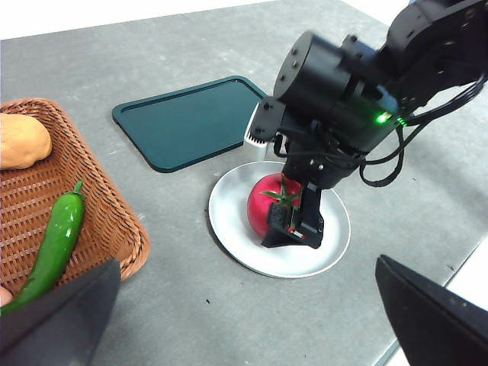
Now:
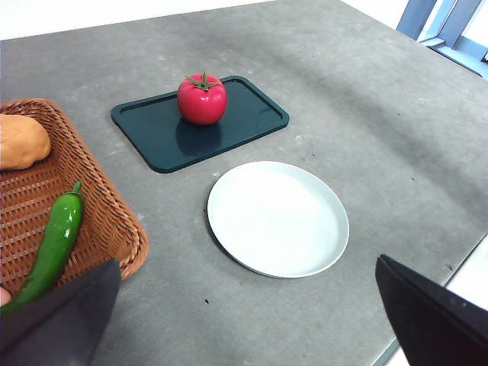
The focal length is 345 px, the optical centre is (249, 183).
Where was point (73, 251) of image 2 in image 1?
[74, 251]
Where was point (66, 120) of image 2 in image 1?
[67, 119]
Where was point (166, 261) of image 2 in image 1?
[167, 261]
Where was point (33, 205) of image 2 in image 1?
[34, 205]
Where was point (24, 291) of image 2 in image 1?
[25, 291]
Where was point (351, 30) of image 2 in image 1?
[352, 30]
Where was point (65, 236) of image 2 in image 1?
[67, 236]
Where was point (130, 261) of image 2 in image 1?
[132, 261]
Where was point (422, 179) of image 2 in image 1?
[423, 179]
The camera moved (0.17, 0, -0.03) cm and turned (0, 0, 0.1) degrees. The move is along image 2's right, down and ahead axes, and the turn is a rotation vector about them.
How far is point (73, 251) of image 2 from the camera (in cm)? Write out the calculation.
Same point in image 1: (74, 251)
Lens distortion: small
Without the rotation = (74, 251) rotated by (0, 0, -0.1) degrees = (74, 251)
Parallax in x = 74 − 73 = 1 px, too small to triangulate
Depth by eye ≈ 37.5 cm
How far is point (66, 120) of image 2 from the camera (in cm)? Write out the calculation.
Same point in image 1: (67, 119)
Lens distortion: small
Without the rotation = (67, 119) rotated by (0, 0, -0.1) degrees = (67, 119)
Parallax in x = 67 − 66 = 1 px, too small to triangulate
Depth by eye ≈ 43.5 cm
